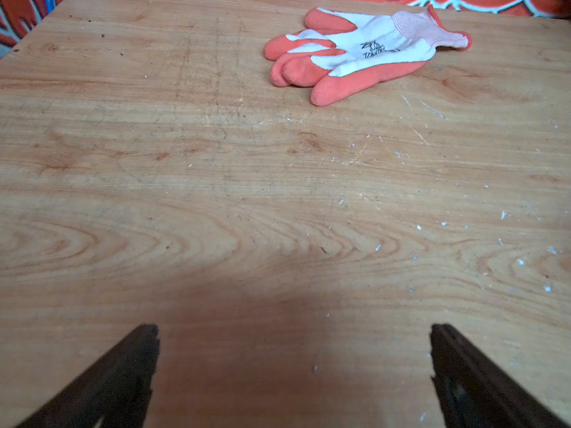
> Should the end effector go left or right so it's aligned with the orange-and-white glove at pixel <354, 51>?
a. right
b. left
a
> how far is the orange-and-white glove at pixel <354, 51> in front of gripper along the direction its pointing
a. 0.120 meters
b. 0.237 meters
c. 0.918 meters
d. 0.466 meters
b
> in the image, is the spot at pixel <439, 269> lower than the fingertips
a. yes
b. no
b
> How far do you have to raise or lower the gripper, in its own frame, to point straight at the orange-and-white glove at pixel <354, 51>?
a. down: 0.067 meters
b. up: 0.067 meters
b
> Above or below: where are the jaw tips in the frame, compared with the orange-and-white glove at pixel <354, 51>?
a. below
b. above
a
